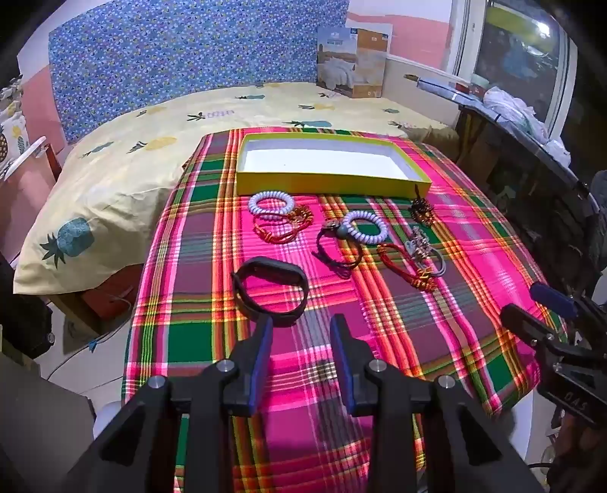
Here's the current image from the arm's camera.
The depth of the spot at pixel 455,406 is 52 mm.
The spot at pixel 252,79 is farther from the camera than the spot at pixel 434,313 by 943 mm.
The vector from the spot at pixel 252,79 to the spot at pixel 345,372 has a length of 1625 mm.
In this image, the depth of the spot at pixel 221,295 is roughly 189 mm.
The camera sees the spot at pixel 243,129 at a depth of 440 mm.
